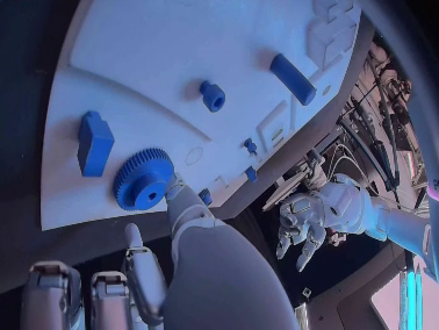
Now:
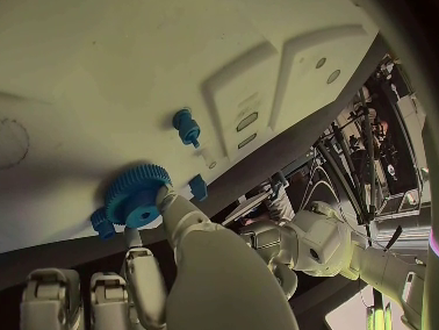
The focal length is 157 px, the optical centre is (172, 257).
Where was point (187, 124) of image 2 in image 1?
[251, 145]
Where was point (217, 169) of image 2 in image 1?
[262, 161]
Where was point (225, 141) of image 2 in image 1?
[266, 145]
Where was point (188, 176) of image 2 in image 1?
[245, 167]
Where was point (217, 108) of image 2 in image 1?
[263, 135]
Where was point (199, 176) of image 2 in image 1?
[251, 167]
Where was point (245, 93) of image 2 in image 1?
[274, 124]
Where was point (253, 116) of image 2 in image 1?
[280, 130]
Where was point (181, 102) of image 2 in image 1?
[248, 136]
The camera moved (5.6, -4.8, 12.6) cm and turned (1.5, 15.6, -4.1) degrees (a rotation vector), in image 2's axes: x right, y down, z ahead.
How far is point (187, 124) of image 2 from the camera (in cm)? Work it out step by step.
Same point in image 1: (251, 145)
Lens distortion: too large to triangulate
Depth by eye ≈ 8.5 cm
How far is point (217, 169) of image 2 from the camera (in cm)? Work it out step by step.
Same point in image 1: (262, 161)
Lens distortion: too large to triangulate
Depth by eye ≈ 20.2 cm
